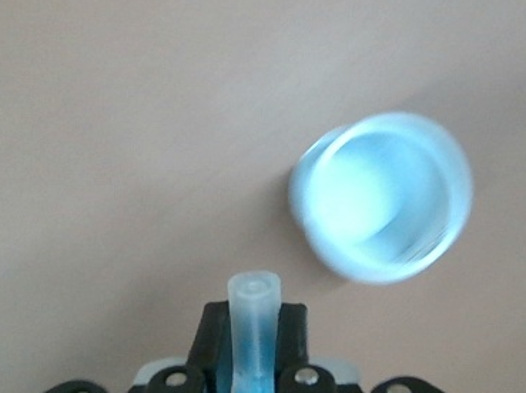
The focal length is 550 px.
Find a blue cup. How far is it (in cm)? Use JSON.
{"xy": [381, 195], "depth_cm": 39.6}
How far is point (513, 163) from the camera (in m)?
0.418
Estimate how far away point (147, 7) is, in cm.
39.6
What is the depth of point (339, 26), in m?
0.409
